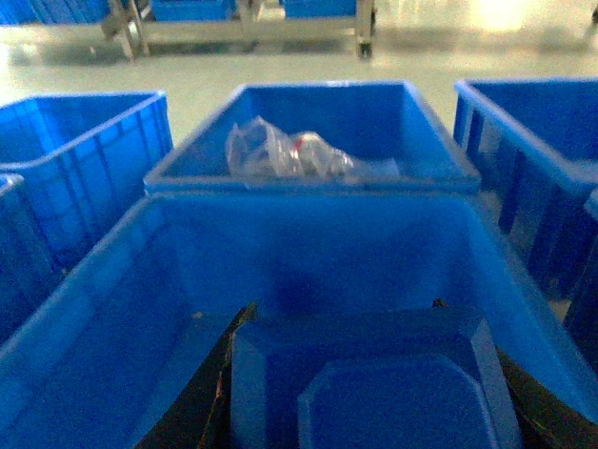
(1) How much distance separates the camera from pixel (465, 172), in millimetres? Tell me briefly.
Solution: Seen from the camera, pixel (465, 172) lies at a depth of 389 millimetres.
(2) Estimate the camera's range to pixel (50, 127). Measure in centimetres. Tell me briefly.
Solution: The range from the camera to pixel (50, 127) is 88.5 centimetres.
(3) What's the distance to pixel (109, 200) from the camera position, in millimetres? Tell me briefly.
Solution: In camera coordinates, pixel (109, 200) has a depth of 630 millimetres.
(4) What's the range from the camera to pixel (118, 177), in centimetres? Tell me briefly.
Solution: Pixel (118, 177) sits 65.5 centimetres from the camera.
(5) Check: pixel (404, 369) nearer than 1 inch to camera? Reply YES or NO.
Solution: NO
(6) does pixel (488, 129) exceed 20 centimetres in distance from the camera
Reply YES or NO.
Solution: YES
